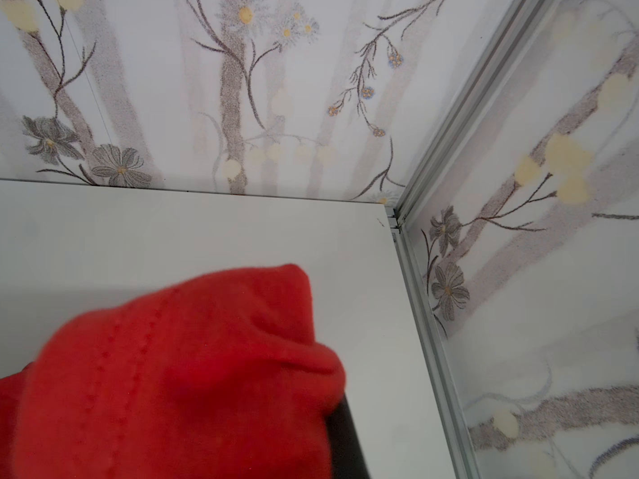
The camera is separated from the spot at (88, 168) by 0.540 meters.
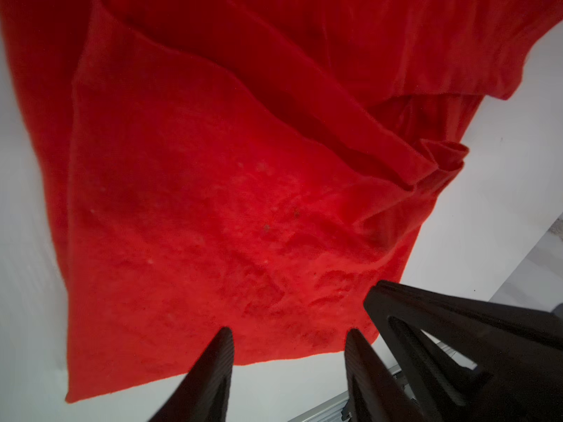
The camera is separated from the spot at (214, 319) by 0.149 meters.
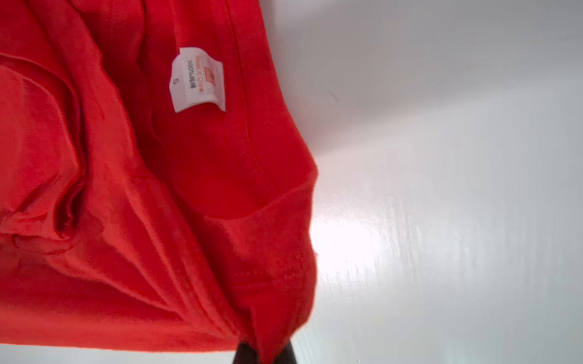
The camera is separated from the spot at (204, 356) by 0.228 meters.
